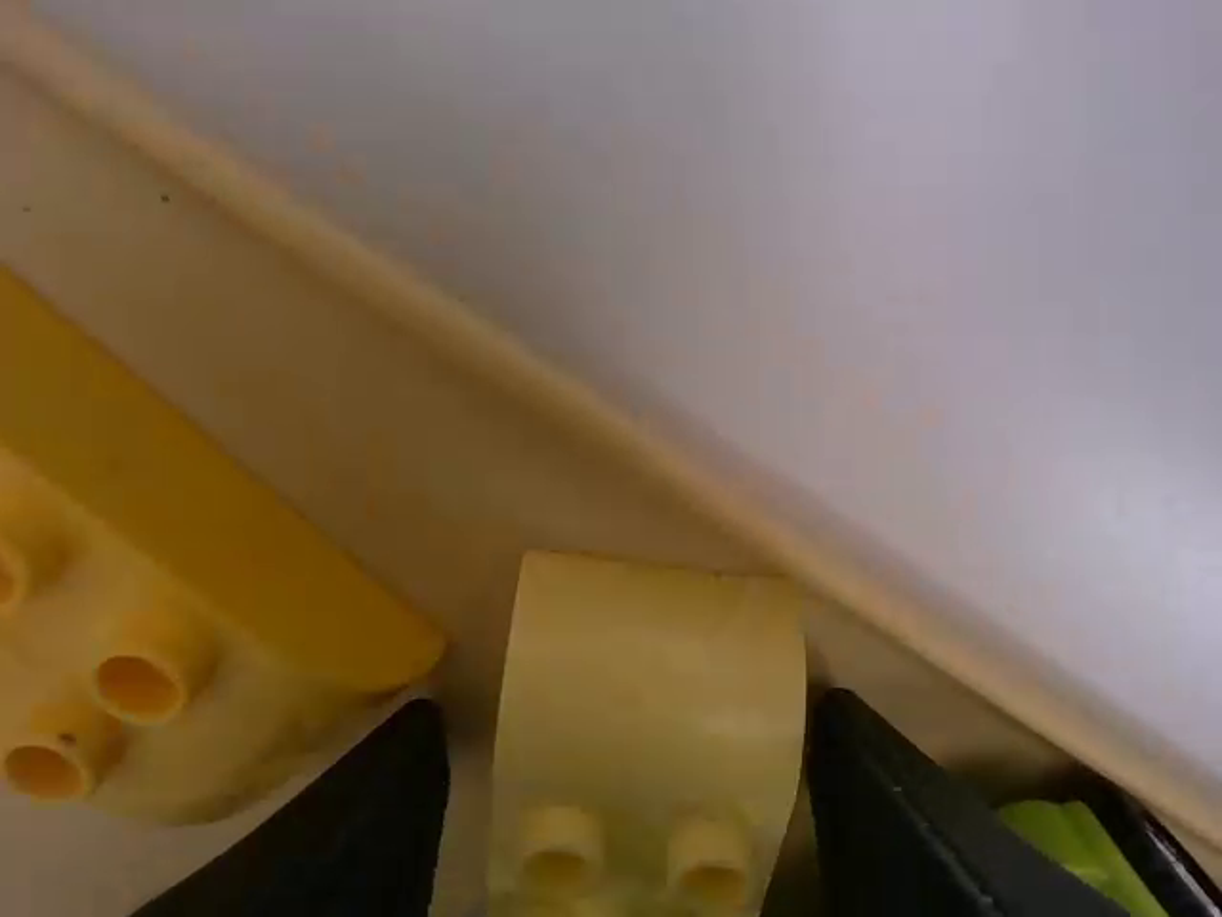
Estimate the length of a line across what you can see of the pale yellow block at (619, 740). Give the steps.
True size: about 3.1 cm
Edges: (497, 733), (802, 752)
Apparent size = sqrt((802 - 497)^2 + (752 - 733)^2) = 306 px
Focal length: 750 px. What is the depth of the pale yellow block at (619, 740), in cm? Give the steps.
Depth = focal length * true size / apparent size = 750 * 3.1 / 306 = 7.6 cm
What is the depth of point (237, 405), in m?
0.08
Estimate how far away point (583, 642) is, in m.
0.07
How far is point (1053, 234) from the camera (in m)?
0.07
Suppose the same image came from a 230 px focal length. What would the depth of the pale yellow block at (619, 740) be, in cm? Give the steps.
Depth = focal length * true size / apparent size = 230 * 3.1 / 306 = 2.3 cm
